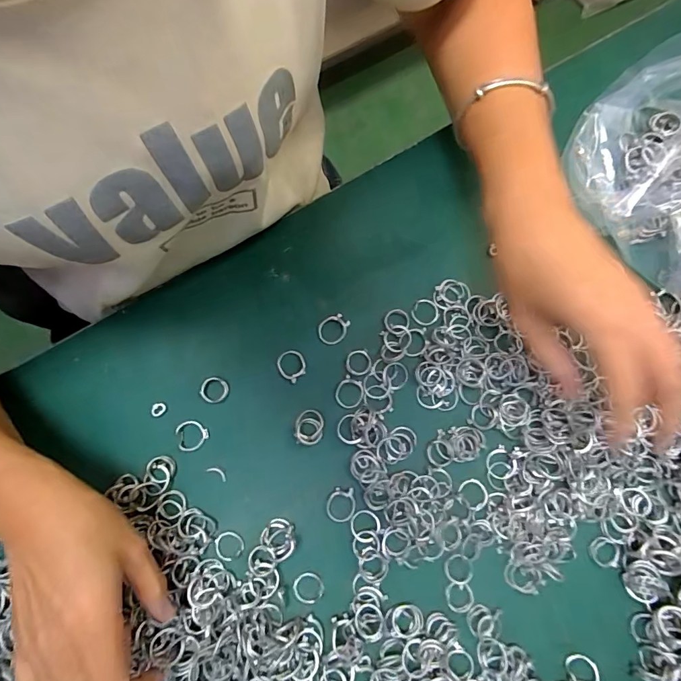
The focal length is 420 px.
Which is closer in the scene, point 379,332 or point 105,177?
point 105,177

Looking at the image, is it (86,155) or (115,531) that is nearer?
(86,155)

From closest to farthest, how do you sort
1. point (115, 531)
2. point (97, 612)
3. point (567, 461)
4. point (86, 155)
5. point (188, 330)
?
1. point (86, 155)
2. point (97, 612)
3. point (115, 531)
4. point (567, 461)
5. point (188, 330)

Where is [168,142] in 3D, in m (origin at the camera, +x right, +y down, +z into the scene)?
(-0.081, -0.094, 0.197)

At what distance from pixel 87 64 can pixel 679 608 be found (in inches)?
18.16

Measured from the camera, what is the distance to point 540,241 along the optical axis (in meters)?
0.225

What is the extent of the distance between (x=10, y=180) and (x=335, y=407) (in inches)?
9.36

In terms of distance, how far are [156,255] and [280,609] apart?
0.258 m

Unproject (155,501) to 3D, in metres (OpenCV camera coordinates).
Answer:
(-0.136, 0.118, 0.314)

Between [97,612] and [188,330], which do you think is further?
[188,330]

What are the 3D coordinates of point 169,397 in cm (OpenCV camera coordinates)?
(-13.2, 4.4, 32.8)

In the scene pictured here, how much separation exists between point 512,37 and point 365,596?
0.395m

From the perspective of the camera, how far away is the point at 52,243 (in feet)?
0.672

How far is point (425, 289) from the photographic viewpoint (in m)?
0.344

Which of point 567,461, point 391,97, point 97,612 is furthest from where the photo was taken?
point 391,97

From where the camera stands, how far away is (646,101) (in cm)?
35.3

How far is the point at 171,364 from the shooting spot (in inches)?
13.09

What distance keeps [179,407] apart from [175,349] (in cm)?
4.6

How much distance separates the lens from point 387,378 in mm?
331

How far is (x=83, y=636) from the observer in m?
0.218

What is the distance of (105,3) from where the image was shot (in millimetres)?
158

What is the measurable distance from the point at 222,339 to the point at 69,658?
0.672ft

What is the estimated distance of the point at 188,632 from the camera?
0.292 metres
